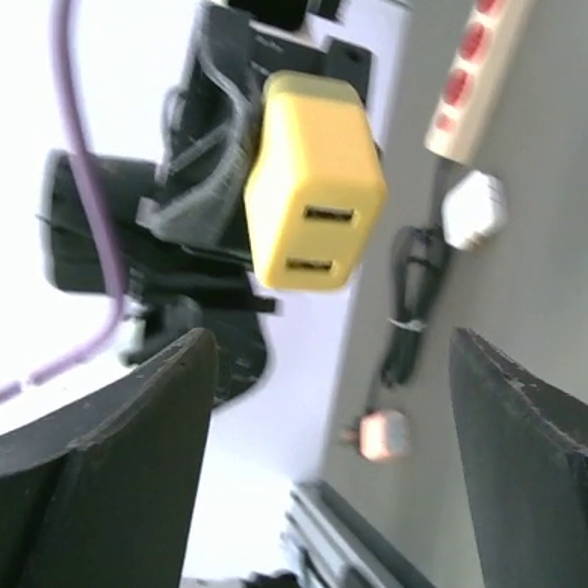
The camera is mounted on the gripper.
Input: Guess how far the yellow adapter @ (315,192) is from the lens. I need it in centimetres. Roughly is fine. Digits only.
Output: 14
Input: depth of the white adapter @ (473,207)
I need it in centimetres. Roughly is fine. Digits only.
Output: 54
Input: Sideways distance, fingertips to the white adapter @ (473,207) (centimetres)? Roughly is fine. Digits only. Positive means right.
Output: +12
